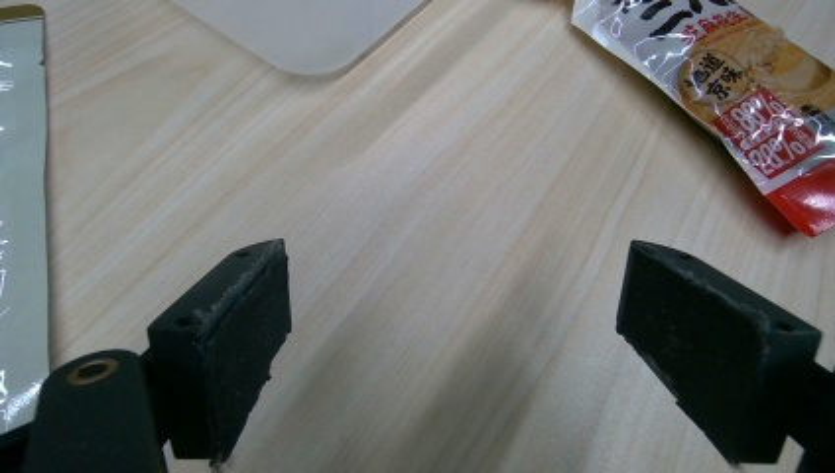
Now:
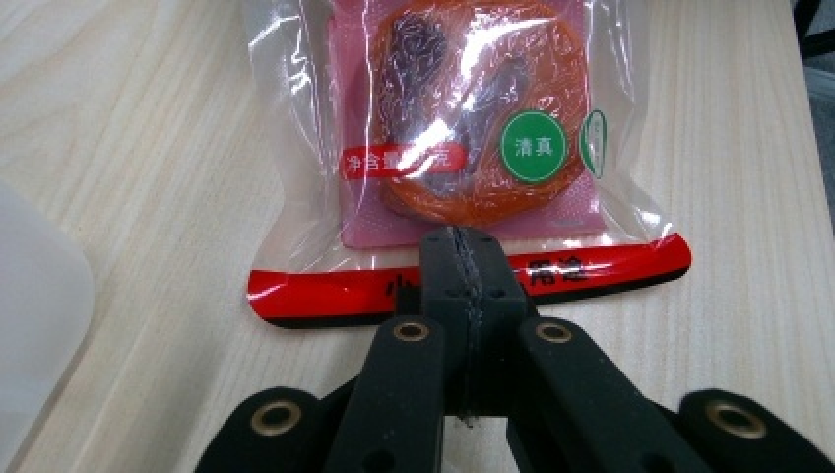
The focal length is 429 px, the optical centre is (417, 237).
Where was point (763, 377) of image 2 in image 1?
out of view
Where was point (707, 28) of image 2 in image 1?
out of view
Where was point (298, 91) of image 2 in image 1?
out of view
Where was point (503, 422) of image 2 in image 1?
out of view
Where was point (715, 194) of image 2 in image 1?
out of view
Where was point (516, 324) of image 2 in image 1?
on the gripper
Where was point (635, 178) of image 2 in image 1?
out of view
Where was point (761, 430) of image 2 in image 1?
on the gripper
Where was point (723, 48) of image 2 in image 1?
out of view
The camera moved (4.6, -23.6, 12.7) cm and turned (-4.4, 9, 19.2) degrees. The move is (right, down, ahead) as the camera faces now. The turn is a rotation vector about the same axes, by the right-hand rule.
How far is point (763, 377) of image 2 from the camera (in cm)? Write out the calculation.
In image 1: out of view, so can't triangulate
Estimated depth ≈ 11.1 cm
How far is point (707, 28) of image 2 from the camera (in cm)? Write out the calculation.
In image 1: out of view, so can't triangulate
Estimated depth ≈ 16.4 cm
